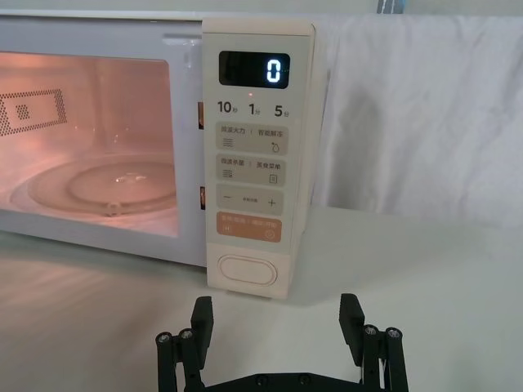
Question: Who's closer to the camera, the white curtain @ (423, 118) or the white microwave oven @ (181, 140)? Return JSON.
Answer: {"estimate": "white microwave oven"}

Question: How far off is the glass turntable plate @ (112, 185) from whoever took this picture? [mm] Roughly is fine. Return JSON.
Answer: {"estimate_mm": 448}

